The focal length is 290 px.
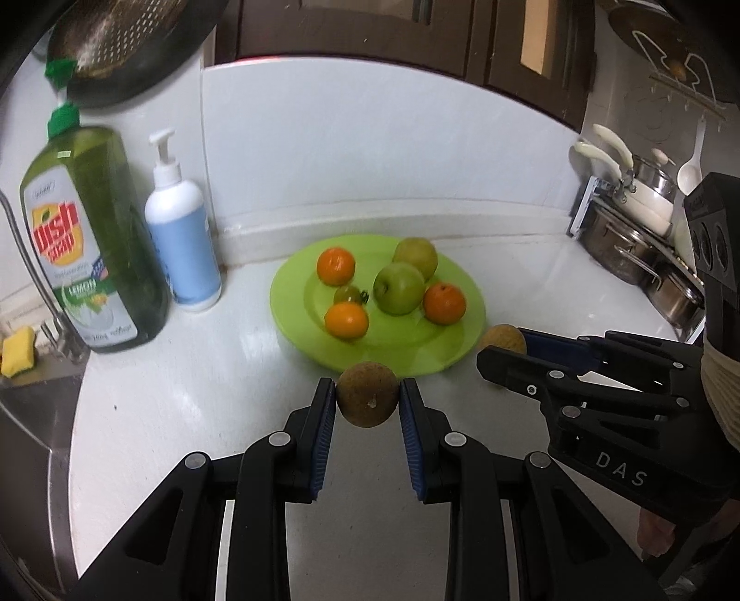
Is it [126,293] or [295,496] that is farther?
[126,293]

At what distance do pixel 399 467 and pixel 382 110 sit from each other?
0.361m

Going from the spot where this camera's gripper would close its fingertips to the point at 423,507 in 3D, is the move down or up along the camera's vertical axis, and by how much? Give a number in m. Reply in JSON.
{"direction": "down", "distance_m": 0.094}

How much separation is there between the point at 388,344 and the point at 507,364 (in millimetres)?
138

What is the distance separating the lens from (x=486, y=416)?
20.8cm

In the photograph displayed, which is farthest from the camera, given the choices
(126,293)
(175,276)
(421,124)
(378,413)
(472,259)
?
(472,259)

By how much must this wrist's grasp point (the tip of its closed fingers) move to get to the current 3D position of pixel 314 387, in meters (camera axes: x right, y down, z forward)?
(-0.041, 0.024, 0.089)

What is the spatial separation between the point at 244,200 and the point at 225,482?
31.3cm

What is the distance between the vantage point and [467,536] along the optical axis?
44 millimetres

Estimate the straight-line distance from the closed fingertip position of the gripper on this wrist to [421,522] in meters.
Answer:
0.108

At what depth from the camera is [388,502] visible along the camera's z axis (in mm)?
156

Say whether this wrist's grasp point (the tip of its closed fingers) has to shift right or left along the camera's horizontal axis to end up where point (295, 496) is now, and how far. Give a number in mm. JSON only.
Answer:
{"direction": "left", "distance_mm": 19}

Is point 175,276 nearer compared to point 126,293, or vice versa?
point 126,293

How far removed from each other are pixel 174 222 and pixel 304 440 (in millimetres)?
217

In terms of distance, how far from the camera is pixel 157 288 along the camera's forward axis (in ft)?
0.766

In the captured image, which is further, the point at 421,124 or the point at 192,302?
the point at 421,124

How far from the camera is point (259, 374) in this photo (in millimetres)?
223

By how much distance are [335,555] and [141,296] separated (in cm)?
26.5

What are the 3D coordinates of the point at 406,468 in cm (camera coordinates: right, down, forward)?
(2.8, 10.7, 17.5)

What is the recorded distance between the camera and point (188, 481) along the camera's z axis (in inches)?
2.17

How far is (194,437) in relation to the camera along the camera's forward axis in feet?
0.564

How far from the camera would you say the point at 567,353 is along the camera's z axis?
124mm

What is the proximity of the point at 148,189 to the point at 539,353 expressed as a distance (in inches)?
15.45

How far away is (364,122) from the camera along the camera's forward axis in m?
0.279

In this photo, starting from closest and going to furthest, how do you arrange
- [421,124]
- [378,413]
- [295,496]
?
[295,496], [378,413], [421,124]

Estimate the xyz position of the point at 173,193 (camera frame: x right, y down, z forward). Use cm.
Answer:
(-16.5, -10.2, 18.6)

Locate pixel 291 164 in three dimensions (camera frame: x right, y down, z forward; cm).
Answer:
(-8.7, -17.2, 28.7)
